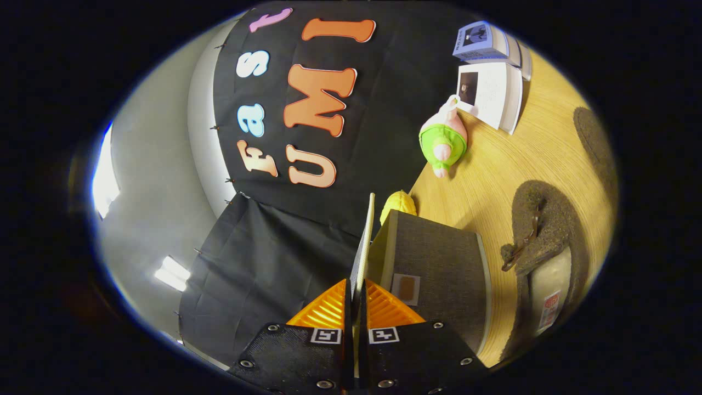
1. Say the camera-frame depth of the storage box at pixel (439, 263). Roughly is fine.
Approximately 185 millimeters
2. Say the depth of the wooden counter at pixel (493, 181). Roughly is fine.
Approximately 250 millimeters
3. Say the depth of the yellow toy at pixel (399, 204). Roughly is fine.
Approximately 629 millimeters
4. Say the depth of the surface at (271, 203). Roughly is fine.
Approximately 1342 millimeters
